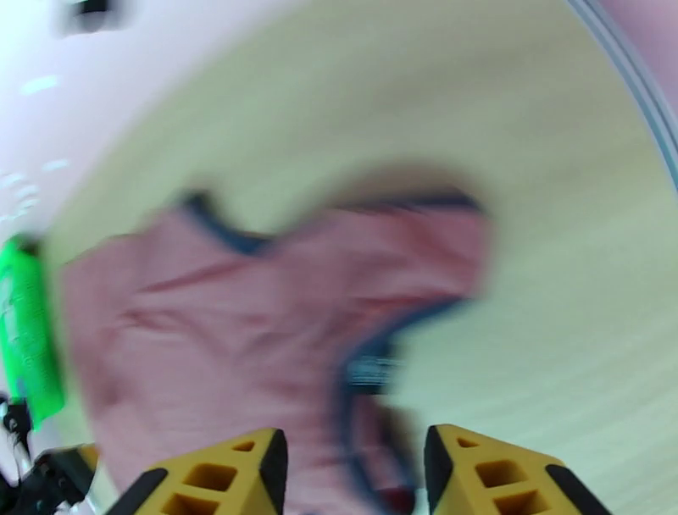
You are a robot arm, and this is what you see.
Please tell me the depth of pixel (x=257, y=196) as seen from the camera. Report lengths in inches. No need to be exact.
About 11 inches from the camera.
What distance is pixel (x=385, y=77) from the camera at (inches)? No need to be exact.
About 10 inches.
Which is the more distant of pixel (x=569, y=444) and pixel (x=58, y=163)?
Pixel (x=58, y=163) is the more distant one.
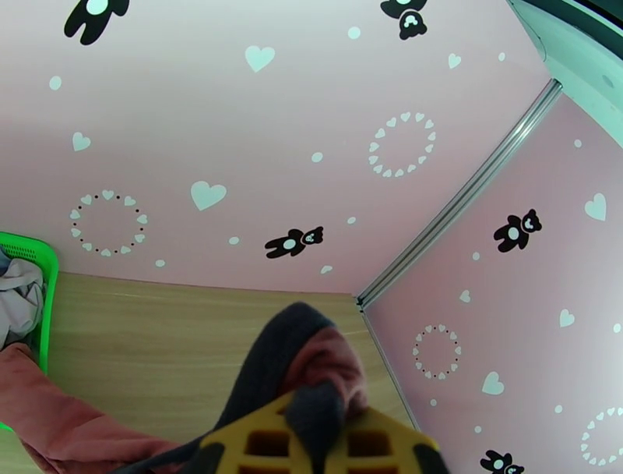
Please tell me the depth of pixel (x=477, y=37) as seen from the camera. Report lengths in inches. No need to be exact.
About 19 inches from the camera.
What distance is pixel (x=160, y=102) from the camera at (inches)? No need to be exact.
About 16 inches.
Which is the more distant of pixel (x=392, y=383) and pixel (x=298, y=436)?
Pixel (x=392, y=383) is the more distant one.
